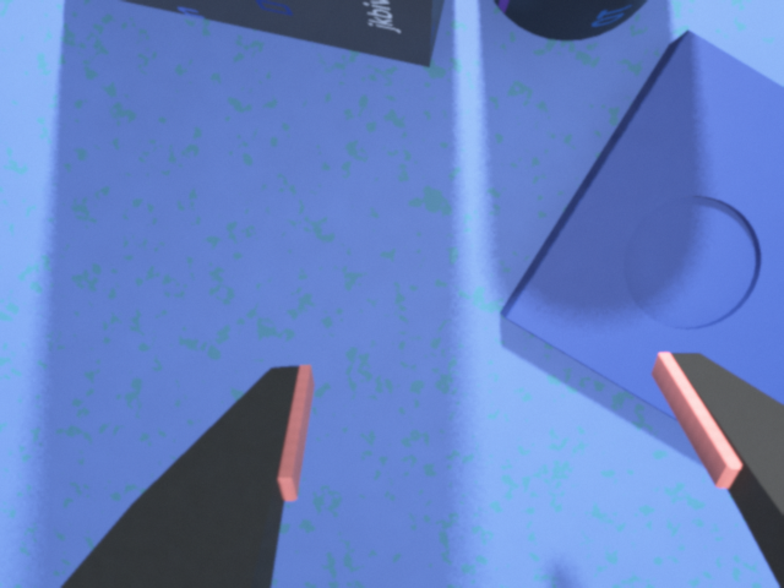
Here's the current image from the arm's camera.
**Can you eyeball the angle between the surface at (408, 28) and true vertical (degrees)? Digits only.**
0

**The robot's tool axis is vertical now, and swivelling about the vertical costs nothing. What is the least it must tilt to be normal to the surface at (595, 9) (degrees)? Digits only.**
90

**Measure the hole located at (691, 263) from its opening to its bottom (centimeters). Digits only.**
0.3

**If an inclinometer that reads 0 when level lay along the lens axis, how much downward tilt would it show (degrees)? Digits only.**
83

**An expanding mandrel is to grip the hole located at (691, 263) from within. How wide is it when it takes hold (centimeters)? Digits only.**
4.7

